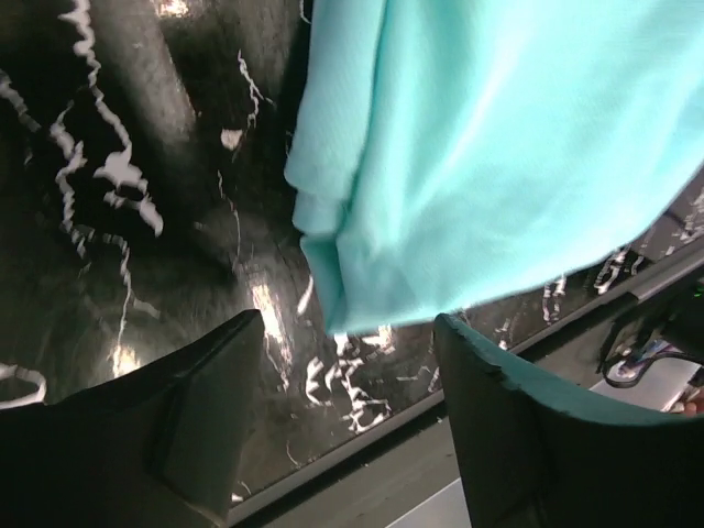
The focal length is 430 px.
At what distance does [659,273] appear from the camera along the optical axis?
1.268 ft

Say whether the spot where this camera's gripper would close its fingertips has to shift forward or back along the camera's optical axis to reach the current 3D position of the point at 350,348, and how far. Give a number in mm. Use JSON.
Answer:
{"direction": "forward", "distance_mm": 60}

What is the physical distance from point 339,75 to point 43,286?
103 millimetres

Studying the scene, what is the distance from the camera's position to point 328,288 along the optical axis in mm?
149

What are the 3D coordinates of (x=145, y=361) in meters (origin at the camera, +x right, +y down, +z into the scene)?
(-0.075, 0.034, 0.153)

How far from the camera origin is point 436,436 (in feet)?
1.044

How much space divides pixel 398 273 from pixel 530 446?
0.087 metres

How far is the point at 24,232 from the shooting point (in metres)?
0.111

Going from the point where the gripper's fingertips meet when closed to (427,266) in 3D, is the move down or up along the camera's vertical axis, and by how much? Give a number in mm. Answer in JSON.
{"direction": "up", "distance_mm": 20}

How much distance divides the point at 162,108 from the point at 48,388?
10.0 centimetres

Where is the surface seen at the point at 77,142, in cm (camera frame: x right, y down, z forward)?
(-6.9, -3.2, 10.6)

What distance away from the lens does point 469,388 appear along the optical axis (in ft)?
0.357

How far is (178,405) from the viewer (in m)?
0.081

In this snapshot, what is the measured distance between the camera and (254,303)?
0.164 metres

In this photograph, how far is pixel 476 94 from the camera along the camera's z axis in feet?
0.429

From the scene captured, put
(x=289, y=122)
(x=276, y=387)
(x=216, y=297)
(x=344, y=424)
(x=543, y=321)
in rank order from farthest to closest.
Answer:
(x=543, y=321), (x=344, y=424), (x=276, y=387), (x=216, y=297), (x=289, y=122)

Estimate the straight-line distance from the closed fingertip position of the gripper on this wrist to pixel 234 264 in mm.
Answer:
45

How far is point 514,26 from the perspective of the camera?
0.125 metres

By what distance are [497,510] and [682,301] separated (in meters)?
0.428

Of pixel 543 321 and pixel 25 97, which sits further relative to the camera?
pixel 543 321

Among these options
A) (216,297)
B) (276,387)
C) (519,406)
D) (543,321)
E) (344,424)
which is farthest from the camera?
(543,321)

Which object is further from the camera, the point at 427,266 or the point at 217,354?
the point at 427,266

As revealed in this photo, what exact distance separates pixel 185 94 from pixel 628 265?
342 mm

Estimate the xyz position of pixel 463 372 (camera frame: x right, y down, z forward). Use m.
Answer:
(0.029, 0.028, 0.114)

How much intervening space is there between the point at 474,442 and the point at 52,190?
0.124 meters

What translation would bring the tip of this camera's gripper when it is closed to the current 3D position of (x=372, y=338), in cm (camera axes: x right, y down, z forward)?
(1.1, 1.6, 6.5)

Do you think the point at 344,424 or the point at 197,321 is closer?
the point at 197,321
